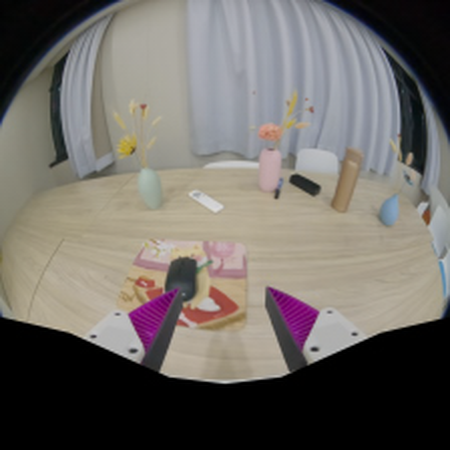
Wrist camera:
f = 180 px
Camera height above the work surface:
0.30 meters
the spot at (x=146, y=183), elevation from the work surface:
0.10 meters
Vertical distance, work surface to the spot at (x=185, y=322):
0.00 meters
